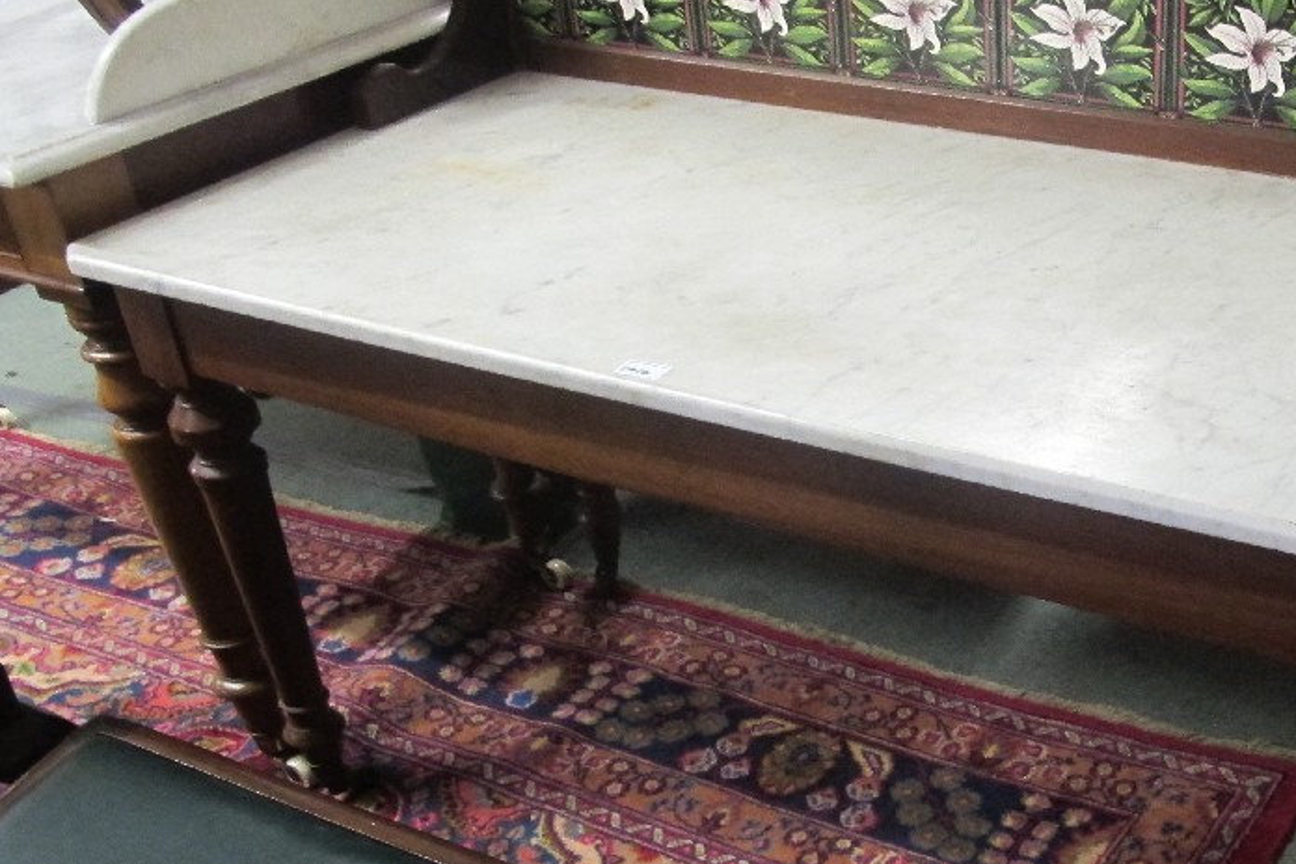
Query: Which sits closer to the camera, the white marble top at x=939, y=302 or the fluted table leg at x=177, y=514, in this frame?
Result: white marble top
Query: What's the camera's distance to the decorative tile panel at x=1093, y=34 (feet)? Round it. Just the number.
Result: 7
